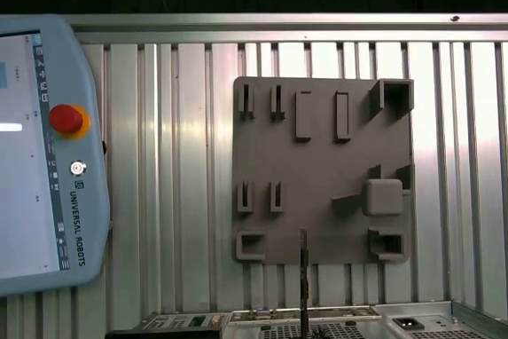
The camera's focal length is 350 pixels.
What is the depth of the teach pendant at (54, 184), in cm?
37.6
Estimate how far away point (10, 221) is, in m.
0.370
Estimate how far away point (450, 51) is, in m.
0.432
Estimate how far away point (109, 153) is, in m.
0.404
